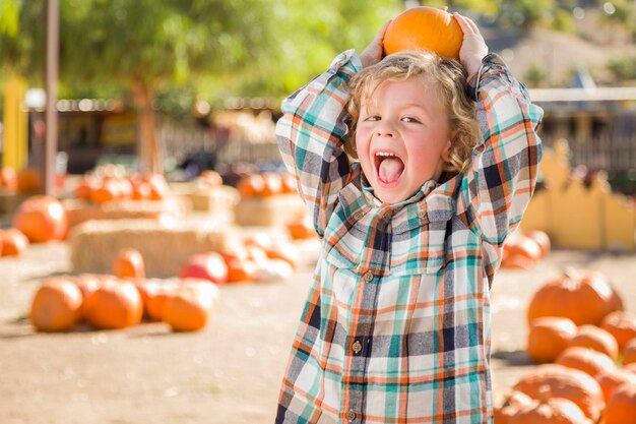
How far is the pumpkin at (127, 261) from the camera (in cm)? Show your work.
Edges: (112, 265), (144, 265)
True size: about 26.6 cm
Apparent size = 144 - 112 = 32 px
Focal length: about 970 px
Depth = focal length * true size / apparent size = 970 * 26.6 / 32 = 806.3 cm
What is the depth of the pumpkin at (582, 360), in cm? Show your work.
Edges: (562, 351), (614, 369)
True size: about 24.8 cm
Apparent size = sqrt((614 - 562)^2 + (369 - 351)^2) = 55 px
Depth = focal length * true size / apparent size = 970 * 24.8 / 55 = 437.4 cm
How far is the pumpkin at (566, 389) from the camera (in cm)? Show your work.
Edges: (522, 376), (604, 406)
True size: about 34.1 cm
Apparent size = sqrt((604 - 522)^2 + (406 - 376)^2) = 87 px
Depth = focal length * true size / apparent size = 970 * 34.1 / 87 = 380.2 cm
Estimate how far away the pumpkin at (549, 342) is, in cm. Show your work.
Edges: (527, 334), (576, 334)
True size: about 26.5 cm
Apparent size = 576 - 527 = 49 px
Depth = focal length * true size / apparent size = 970 * 26.5 / 49 = 524.6 cm
